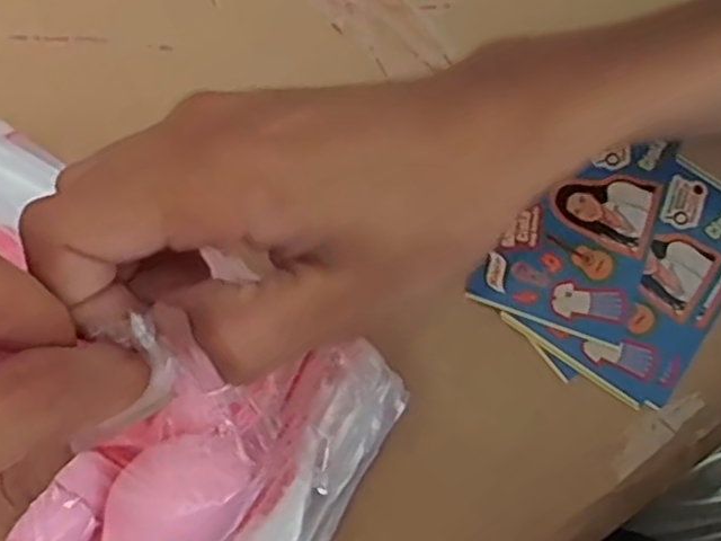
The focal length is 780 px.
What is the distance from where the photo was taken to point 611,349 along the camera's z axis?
0.935 ft

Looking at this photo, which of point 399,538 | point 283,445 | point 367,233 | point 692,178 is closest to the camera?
point 367,233

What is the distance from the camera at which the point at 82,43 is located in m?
0.315

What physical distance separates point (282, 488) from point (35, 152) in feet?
0.480

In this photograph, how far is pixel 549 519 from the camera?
276 millimetres

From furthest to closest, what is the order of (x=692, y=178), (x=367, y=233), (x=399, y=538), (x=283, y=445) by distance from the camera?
1. (x=692, y=178)
2. (x=399, y=538)
3. (x=283, y=445)
4. (x=367, y=233)

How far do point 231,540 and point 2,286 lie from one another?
0.119 m

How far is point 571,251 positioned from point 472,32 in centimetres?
9.9

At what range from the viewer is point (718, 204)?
0.978 ft

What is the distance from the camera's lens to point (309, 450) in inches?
9.32

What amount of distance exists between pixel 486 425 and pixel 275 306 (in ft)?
0.439

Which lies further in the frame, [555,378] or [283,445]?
[555,378]

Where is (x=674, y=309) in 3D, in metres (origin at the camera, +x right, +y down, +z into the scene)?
(0.119, 0.015, 0.288)

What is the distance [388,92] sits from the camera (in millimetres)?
200

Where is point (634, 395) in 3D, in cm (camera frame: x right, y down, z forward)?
(10.2, 4.6, 28.3)

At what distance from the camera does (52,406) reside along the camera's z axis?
0.150 m

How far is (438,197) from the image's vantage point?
0.183 meters

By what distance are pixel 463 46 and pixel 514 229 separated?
0.079 meters

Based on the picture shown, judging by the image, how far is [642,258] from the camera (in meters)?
0.292

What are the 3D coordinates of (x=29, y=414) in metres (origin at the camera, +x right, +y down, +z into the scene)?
(-0.061, 0.027, 0.147)

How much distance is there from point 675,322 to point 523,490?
86 mm

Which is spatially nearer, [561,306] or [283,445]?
[283,445]

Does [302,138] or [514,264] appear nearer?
[302,138]
